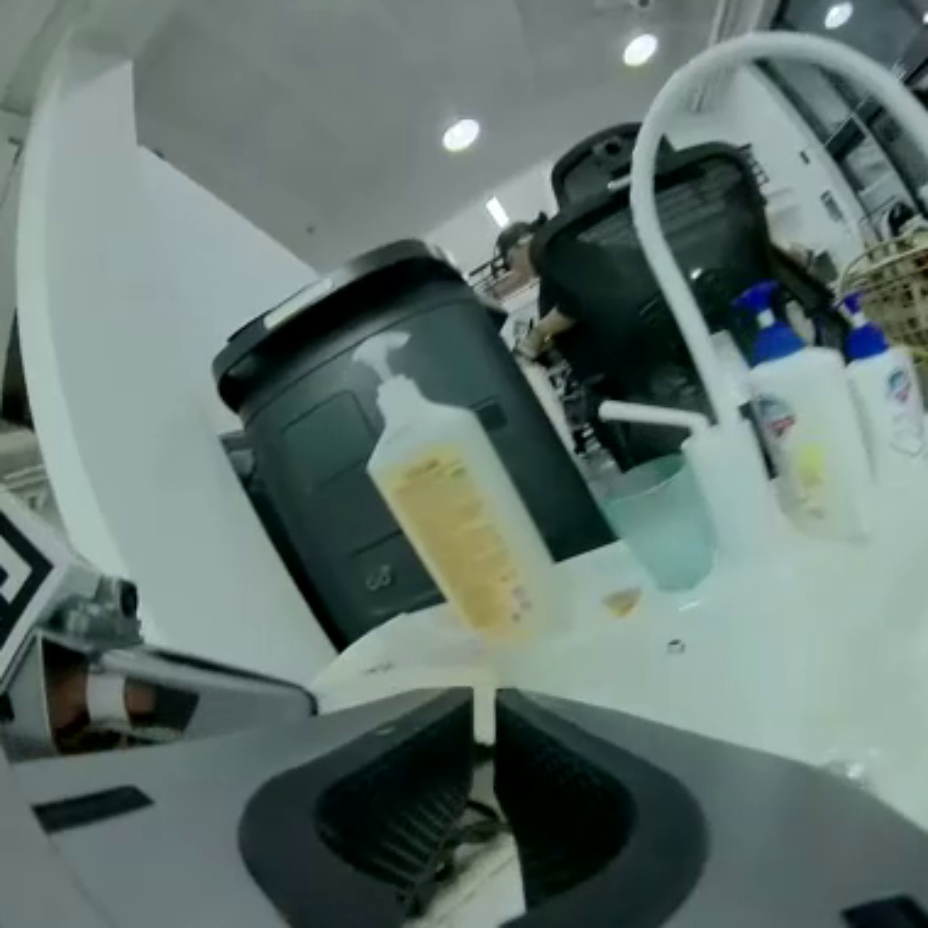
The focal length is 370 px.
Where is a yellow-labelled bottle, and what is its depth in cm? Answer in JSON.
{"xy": [435, 467], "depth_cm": 28.9}
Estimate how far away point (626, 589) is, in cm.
33.1
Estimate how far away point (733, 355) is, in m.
0.639
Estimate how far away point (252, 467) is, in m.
0.870
